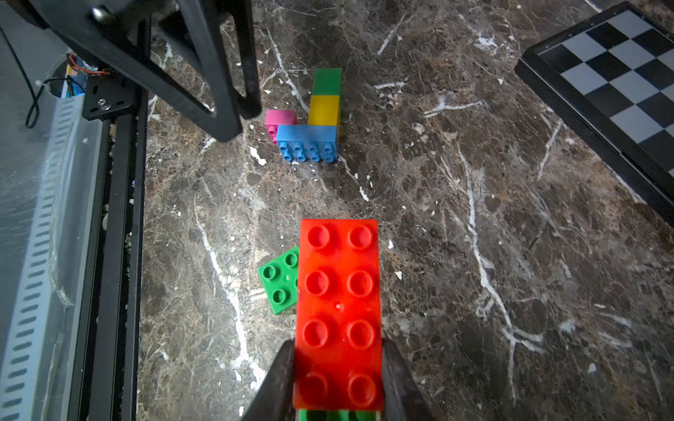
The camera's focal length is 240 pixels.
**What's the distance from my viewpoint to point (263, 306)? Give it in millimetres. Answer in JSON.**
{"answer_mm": 224}

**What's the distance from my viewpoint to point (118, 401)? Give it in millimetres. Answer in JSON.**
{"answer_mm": 207}

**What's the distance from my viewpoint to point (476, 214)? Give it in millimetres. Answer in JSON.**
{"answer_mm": 239}

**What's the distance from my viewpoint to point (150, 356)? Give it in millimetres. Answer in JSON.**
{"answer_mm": 217}

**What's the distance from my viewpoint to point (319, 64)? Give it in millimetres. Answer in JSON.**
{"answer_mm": 324}

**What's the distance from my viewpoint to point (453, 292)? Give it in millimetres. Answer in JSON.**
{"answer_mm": 217}

